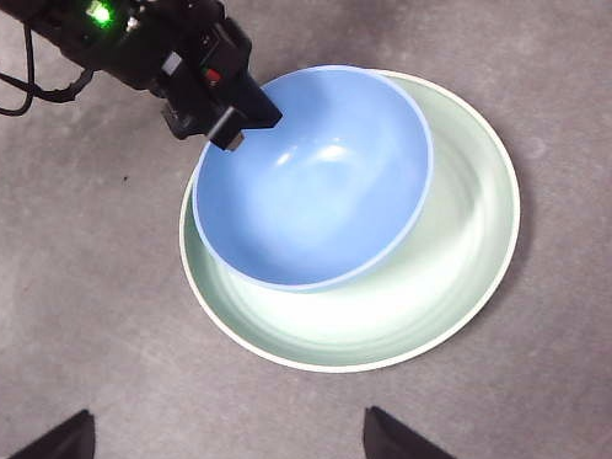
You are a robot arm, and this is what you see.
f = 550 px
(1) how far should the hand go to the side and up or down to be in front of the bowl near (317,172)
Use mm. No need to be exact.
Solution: right by 59 millimeters, up by 13 millimeters
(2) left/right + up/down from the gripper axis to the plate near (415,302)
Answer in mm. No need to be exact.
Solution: right by 109 millimeters, down by 50 millimeters
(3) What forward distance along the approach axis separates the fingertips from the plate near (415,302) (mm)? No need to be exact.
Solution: 196 millimeters
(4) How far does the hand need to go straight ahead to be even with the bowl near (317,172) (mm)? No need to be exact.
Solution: 271 millimeters
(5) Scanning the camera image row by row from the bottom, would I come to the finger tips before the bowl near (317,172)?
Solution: yes
